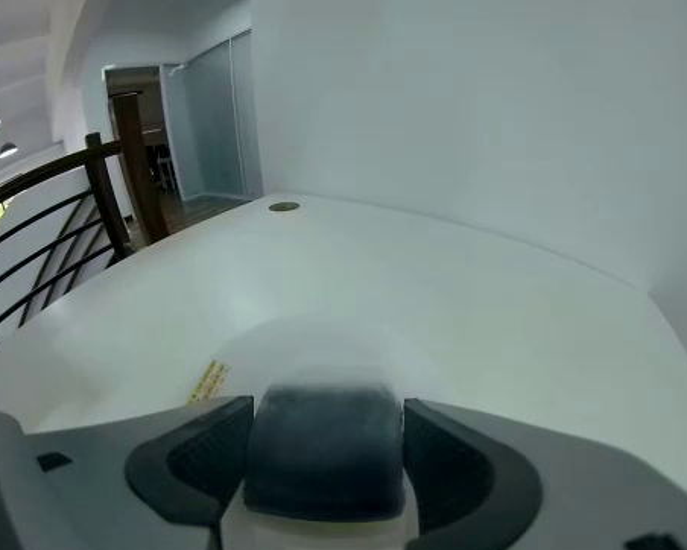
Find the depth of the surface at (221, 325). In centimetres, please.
Maybe 19.2 cm.
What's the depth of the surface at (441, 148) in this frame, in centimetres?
It's about 36.6 cm away.
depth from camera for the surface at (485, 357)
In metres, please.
0.172 m, roughly.
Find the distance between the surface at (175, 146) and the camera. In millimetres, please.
3577 mm or so.
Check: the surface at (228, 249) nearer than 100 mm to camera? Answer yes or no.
no
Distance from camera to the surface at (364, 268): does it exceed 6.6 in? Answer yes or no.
yes
